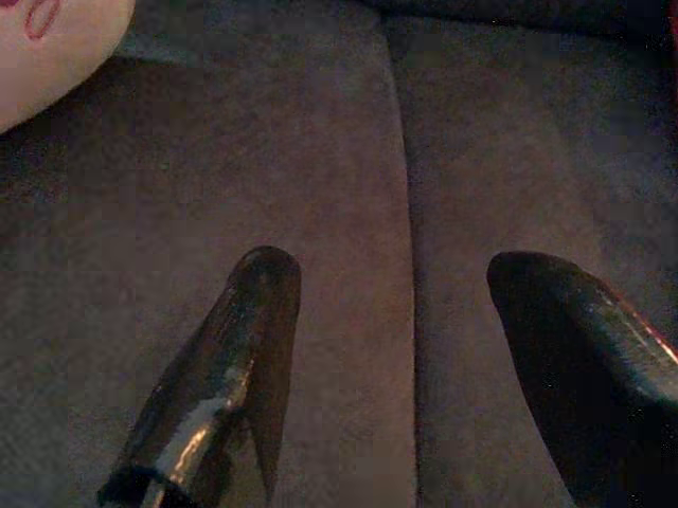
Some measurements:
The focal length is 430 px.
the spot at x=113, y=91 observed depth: 302 millimeters
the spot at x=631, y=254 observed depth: 322 millimeters
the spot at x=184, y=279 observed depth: 251 millimeters
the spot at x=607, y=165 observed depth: 362 millimeters
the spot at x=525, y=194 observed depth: 339 millimeters
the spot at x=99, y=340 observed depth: 231 millimeters
